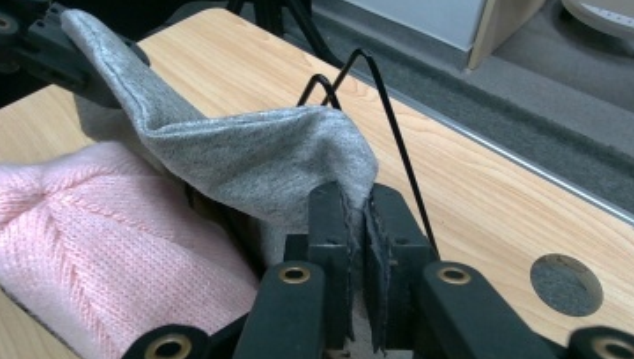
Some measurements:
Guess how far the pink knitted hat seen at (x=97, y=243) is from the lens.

Approximately 101 mm

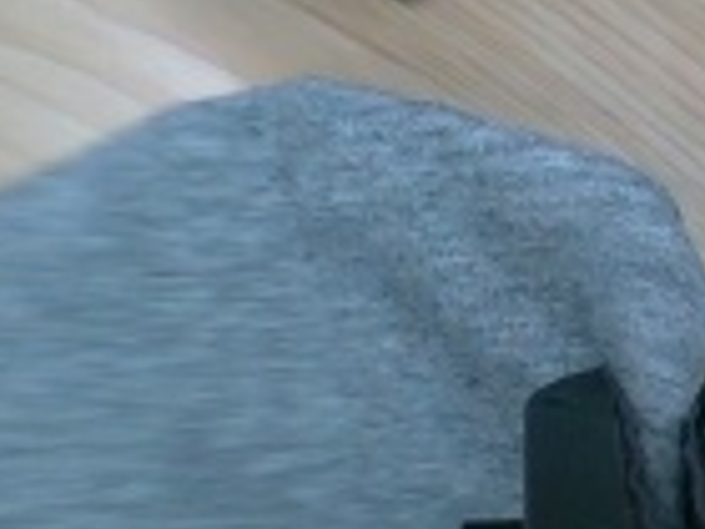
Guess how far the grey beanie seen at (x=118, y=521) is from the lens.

Approximately 127 mm

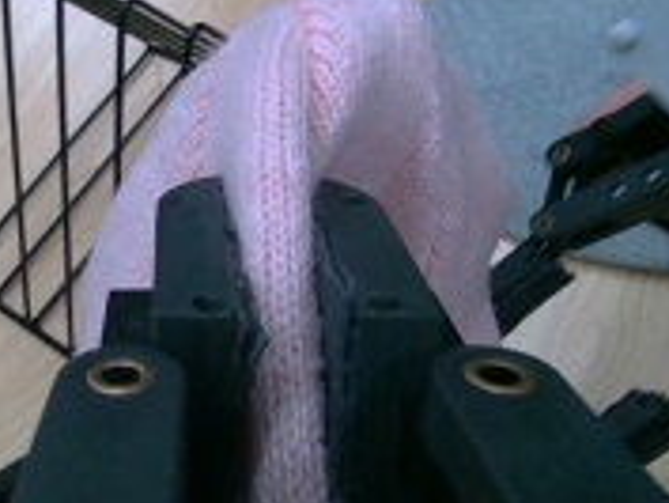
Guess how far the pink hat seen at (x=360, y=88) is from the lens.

Approximately 117 mm

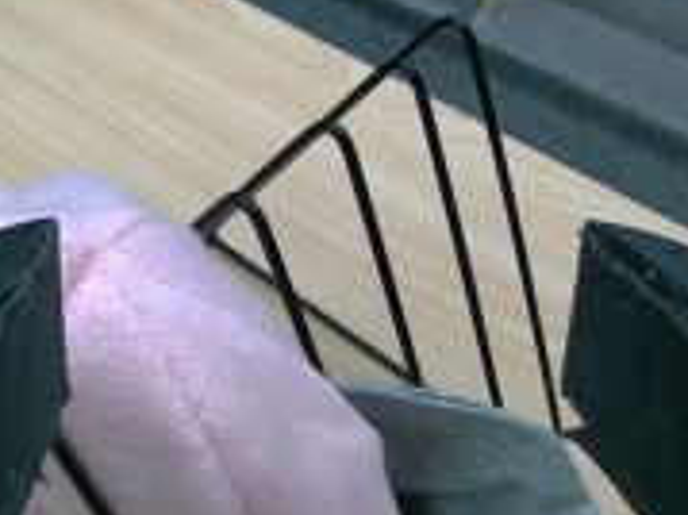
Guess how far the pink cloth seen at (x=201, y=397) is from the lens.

Approximately 141 mm

